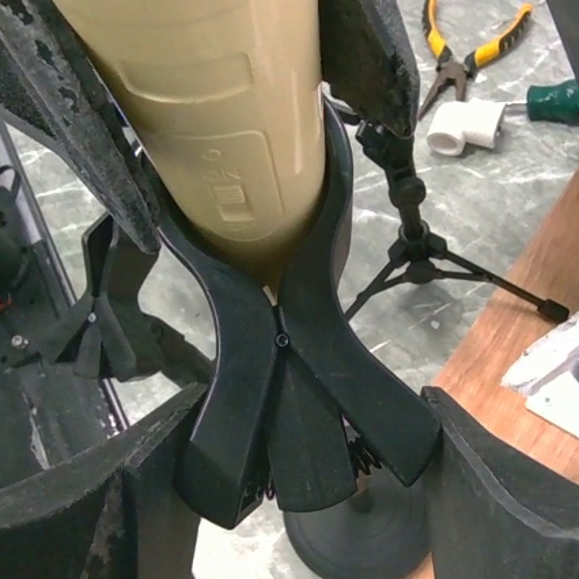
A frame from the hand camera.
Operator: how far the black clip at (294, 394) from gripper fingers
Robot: 3.2 centimeters.
